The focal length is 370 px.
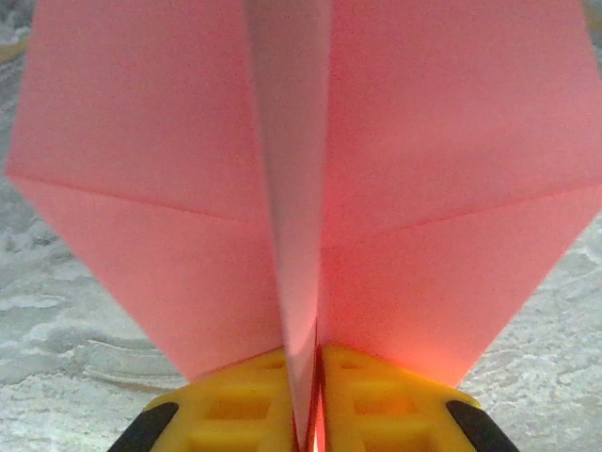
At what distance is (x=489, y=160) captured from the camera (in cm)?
8.0

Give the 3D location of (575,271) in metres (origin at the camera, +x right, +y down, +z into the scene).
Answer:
(0.069, 0.011, 0.093)

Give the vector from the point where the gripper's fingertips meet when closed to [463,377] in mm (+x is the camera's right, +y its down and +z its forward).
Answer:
(41, 5, 5)

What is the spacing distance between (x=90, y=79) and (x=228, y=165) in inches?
1.19

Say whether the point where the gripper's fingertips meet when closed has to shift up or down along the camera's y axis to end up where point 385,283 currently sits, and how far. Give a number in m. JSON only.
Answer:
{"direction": "up", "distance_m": 0.022}

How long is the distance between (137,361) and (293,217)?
2.12 inches

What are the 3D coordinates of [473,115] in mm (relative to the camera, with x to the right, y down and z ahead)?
(35, -23, 77)

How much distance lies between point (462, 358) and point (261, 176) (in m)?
0.068

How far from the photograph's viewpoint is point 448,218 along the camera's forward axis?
8.3 centimetres

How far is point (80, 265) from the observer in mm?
82

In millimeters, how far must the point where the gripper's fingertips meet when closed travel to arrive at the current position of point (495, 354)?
51

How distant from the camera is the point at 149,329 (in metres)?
0.087

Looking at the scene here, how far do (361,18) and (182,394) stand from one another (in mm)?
78

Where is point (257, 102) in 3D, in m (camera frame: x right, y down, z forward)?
(-0.010, -0.025, 0.074)

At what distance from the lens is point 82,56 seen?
2.71 inches

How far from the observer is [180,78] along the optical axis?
72 millimetres

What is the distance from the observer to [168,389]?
9.5cm

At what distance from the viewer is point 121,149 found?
75mm

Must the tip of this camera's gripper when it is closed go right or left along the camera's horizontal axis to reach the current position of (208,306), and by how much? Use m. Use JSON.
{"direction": "left", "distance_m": 0.024}

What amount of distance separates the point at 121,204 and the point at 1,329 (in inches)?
1.73

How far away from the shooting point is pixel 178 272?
0.271 feet
